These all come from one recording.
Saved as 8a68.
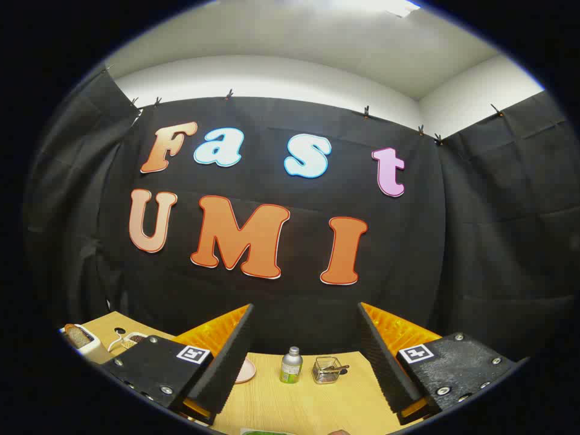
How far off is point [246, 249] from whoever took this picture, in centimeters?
75 cm
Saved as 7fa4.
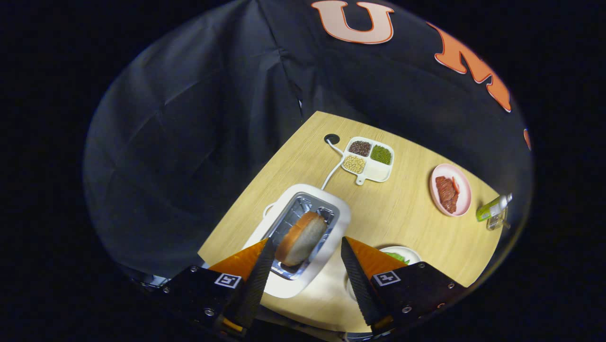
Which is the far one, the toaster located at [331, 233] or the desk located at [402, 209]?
the desk
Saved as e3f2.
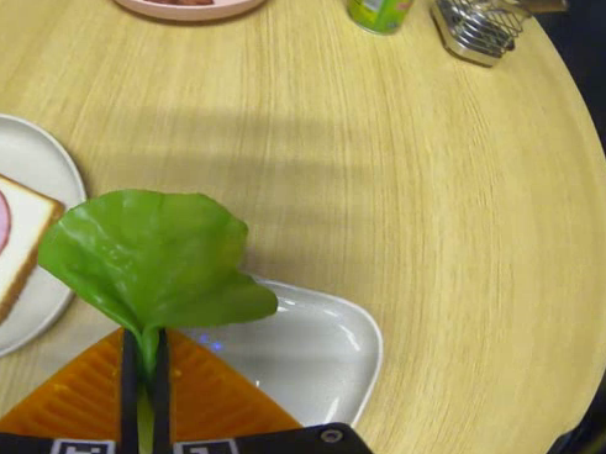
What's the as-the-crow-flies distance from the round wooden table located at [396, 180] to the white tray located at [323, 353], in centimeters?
15 cm
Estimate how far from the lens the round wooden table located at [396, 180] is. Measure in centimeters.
31 cm
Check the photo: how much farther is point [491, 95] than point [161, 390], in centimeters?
28 cm
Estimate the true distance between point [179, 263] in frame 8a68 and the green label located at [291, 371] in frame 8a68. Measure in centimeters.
63 cm
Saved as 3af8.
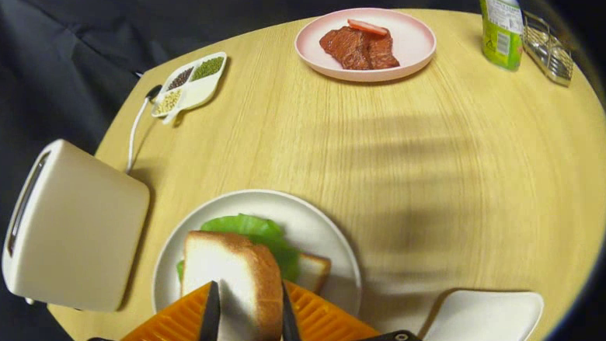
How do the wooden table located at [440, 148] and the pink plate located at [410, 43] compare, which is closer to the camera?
the wooden table
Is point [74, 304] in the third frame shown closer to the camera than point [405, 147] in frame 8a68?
yes
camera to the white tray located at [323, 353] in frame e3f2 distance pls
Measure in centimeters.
25 cm
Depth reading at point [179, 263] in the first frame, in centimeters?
72 cm
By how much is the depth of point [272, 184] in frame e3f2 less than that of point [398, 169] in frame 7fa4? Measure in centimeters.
15 cm
